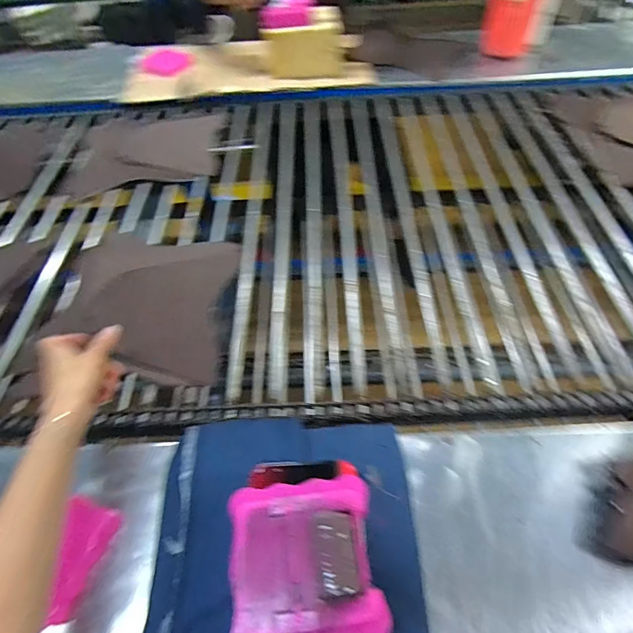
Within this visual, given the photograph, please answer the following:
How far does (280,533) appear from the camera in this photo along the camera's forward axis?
0.996 feet

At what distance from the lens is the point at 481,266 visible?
656mm

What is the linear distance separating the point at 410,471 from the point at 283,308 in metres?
0.298

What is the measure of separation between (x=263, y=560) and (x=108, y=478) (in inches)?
10.03

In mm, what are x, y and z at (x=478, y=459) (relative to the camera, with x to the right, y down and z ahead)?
(187, 165, 463)

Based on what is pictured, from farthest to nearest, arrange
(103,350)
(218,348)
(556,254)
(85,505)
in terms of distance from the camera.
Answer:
(556,254)
(218,348)
(103,350)
(85,505)

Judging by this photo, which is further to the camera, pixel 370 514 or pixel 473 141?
pixel 473 141

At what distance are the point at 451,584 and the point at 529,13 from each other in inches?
48.96

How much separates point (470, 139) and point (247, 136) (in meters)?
0.497

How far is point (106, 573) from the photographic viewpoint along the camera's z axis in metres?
0.402

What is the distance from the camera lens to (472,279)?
641mm

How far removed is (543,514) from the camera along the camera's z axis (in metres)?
0.425

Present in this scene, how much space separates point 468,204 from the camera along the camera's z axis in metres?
0.756

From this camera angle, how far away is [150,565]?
40.5 cm

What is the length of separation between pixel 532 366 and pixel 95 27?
1823 mm

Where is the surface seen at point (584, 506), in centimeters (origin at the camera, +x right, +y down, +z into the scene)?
(28.2, 20.0, 42.3)

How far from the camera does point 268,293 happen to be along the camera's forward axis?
642 mm

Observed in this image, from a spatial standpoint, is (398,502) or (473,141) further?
(473,141)

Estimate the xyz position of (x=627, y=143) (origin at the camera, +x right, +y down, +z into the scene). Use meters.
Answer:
(0.646, -0.359, 0.836)

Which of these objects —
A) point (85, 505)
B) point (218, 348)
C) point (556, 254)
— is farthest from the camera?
point (556, 254)

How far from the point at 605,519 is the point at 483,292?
0.328 m

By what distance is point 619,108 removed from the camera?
893mm
